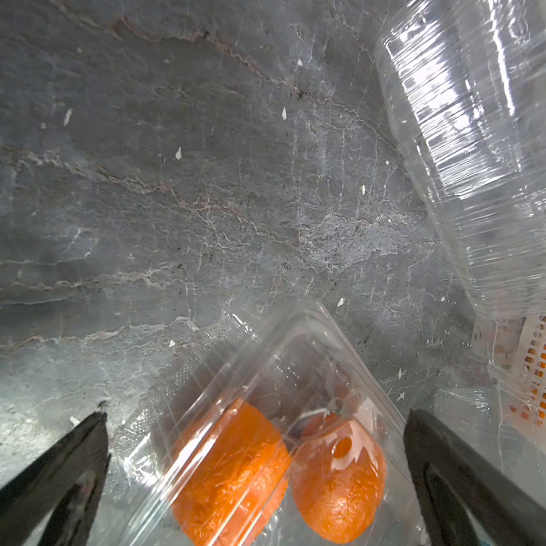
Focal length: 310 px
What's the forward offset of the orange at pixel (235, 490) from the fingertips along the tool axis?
Something like 1.3 centimetres.
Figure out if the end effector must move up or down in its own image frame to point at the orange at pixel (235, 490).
It's down.
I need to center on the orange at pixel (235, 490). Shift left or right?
Pretty sure it's left.
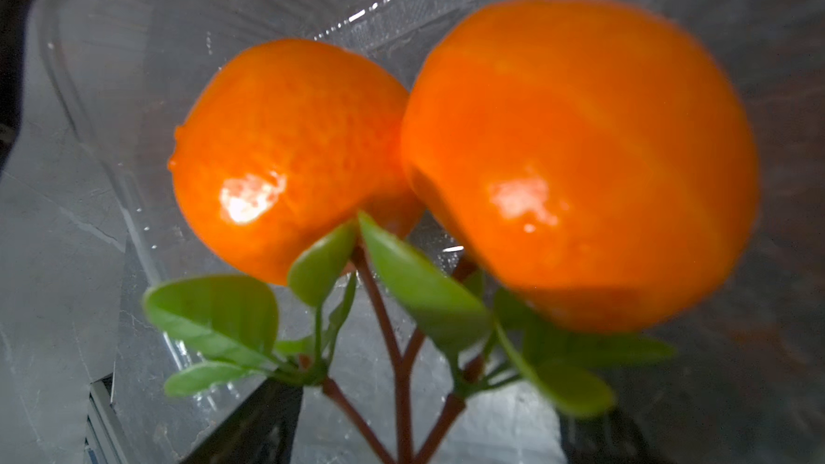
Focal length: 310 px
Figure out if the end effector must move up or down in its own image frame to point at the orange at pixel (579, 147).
It's up.
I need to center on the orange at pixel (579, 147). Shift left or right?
Pretty sure it's right.
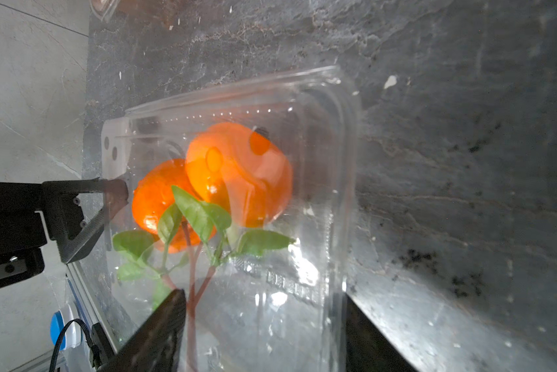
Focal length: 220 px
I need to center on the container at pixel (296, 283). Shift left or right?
Pretty sure it's right.
